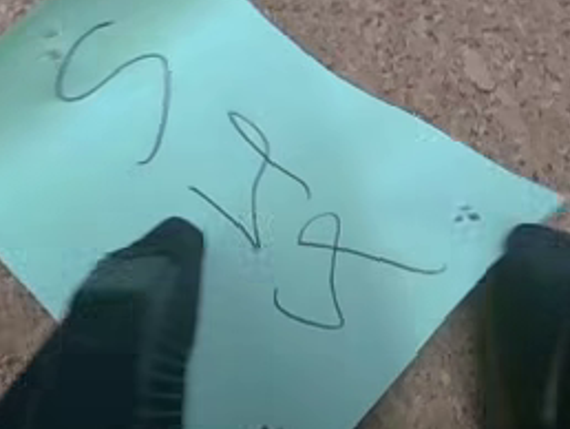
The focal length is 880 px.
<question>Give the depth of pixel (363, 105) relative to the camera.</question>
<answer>approximately 12.1 centimetres</answer>
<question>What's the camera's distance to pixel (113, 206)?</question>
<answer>approximately 12.5 centimetres</answer>
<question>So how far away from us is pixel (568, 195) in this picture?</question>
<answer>approximately 11.2 centimetres</answer>
